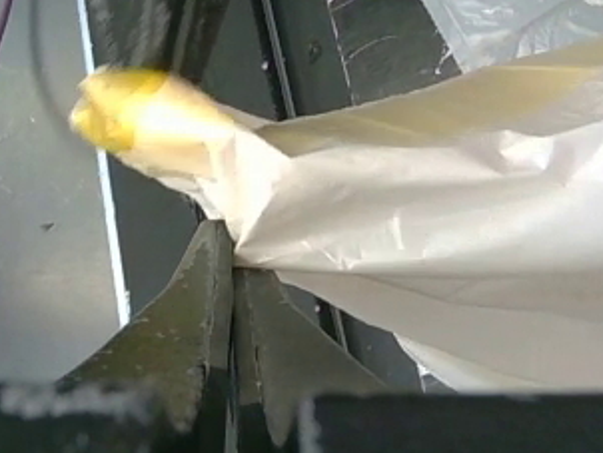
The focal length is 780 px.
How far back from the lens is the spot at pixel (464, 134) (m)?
0.123
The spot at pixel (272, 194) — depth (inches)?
4.6
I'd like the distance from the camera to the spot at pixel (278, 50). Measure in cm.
42.2
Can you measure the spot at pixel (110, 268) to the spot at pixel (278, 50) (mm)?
162
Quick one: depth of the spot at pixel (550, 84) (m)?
0.135
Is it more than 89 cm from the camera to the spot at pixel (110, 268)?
No
